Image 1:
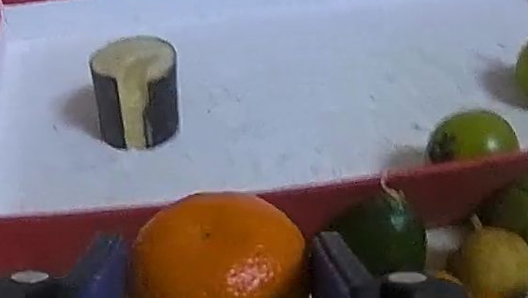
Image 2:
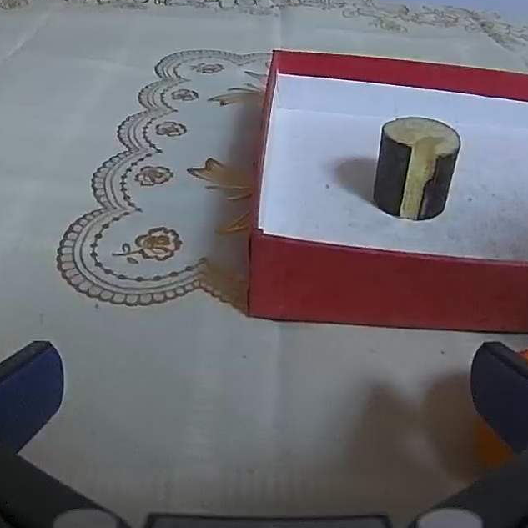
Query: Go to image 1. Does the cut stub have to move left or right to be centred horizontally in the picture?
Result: Right.
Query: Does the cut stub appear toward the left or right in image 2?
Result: Right.
